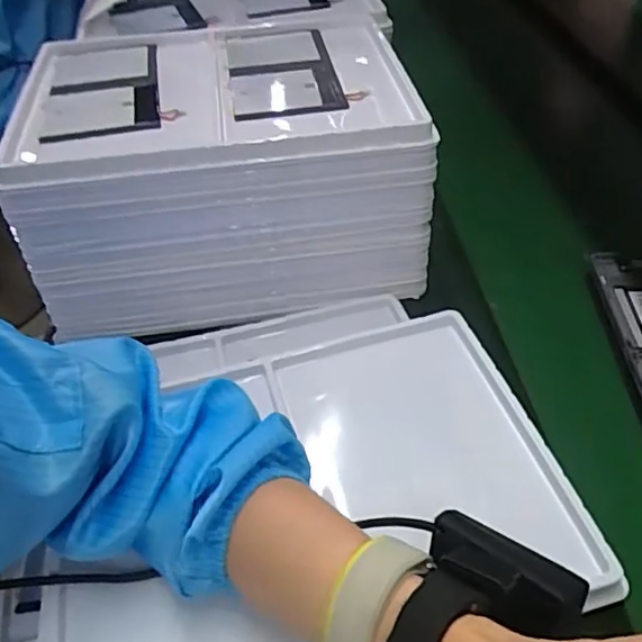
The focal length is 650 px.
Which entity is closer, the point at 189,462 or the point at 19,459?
the point at 19,459

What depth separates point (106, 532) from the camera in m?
0.33

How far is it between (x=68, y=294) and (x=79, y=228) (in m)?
0.06

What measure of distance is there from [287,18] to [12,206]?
1.164 feet

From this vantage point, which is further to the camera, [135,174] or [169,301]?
[169,301]

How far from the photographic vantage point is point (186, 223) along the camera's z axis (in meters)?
0.50

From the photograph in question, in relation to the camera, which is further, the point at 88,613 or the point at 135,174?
the point at 135,174

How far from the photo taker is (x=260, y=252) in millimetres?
530

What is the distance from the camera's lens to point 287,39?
62.2cm

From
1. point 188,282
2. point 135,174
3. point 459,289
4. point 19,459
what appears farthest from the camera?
point 459,289

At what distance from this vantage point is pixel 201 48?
2.006 ft

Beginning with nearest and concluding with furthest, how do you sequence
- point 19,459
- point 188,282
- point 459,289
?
point 19,459
point 188,282
point 459,289

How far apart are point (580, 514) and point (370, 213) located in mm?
268

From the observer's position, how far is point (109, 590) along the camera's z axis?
375mm

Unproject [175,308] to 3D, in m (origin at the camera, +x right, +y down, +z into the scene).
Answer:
(-0.122, -0.010, 0.547)

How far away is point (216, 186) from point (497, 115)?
780mm

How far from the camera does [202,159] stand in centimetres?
46.4

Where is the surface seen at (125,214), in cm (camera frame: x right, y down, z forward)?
(-14.5, -7.9, 48.5)

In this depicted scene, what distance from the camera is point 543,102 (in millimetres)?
1080

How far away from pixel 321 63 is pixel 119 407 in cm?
37.5

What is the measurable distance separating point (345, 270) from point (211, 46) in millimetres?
252

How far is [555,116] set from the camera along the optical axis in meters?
1.07

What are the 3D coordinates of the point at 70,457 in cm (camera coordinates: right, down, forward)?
(-12.0, 6.5, 31.0)
